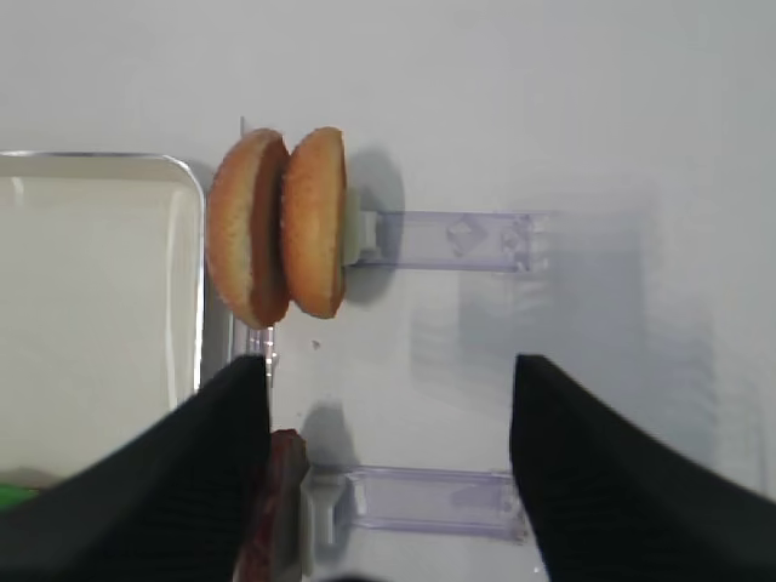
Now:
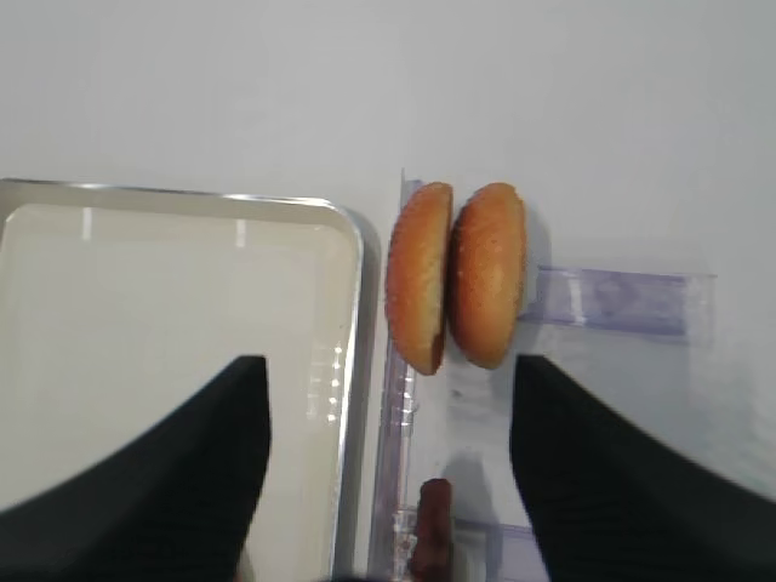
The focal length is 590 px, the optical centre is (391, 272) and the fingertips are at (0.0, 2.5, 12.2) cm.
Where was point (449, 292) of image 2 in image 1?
[276, 244]
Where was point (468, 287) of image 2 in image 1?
[288, 238]
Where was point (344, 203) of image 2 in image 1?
[190, 155]
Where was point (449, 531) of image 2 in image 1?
[284, 480]
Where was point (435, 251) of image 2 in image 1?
[242, 202]
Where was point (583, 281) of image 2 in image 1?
[434, 224]
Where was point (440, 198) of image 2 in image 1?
[254, 146]
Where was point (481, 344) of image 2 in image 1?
[307, 295]
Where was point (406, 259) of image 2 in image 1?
[216, 213]
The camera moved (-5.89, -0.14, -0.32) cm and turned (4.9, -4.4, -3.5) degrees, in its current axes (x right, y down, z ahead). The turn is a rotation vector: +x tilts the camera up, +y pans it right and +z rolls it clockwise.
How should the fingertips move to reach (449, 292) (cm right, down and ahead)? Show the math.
Same point in image 1: (276, 244)
Lens distortion: small
With the camera's turn undone = (276, 244) rotated by (-4.9, 4.4, 3.5) degrees = (323, 289)
Disparity in x = 323 - 449 = -126 px
Pixels from centre = 323 - 391 = -68 px
Depth = (focal length · move right - pixels from centre · move ahead) / disparity = (590 · (-5.89) - (-68) · (-0.32)) / (-126) = (-3475.1 - 21.76) / (-126) = -3496.86 / (-126) = 27.8 cm
Right of the camera = (x - centre x) · depth / focal length = (449 - 391) · 27.8 / 590 = 2.7 cm
Down from the camera = (y - centre y) · depth / focal length = (292 - 272) · 27.8 / 590 = 0.9 cm
Offset = (right, down, depth) - fingertips = (2.7, 0.9, 27.8) - (0.0, 2.5, 12.2) = (2.7, -1.6, 15.6) cm
Between the fingers? no
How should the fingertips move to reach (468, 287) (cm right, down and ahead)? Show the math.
Same point in image 1: (288, 238)
Lens distortion: small
With the camera's turn undone = (288, 238) rotated by (-4.9, 4.4, 3.5) degrees = (335, 284)
Disparity in x = 335 - 468 = -133 px
Pixels from centre = 335 - 391 = -56 px
Depth = (focal length · move right - pixels from centre · move ahead) / disparity = (590 · (-5.89) - (-56) · (-0.32)) / (-133) = (-3475.1 - 17.92) / (-133) = -3493.02 / (-133) = 26.3 cm
Right of the camera = (x - centre x) · depth / focal length = (468 - 391) · 26.3 / 590 = 3.4 cm
Down from the camera = (y - centre y) · depth / focal length = (287 - 272) · 26.3 / 590 = 0.7 cm
Offset = (right, down, depth) - fingertips = (3.4, 0.7, 26.3) - (0.0, 2.5, 12.2) = (3.4, -1.8, 14.1) cm
Between the fingers? no
